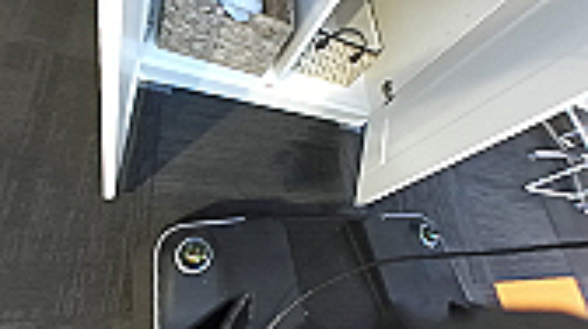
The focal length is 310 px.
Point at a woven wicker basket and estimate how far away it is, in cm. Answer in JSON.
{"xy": [204, 33], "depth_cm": 80.4}
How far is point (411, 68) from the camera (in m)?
1.02
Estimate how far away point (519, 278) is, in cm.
130.8
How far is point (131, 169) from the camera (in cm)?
75.2
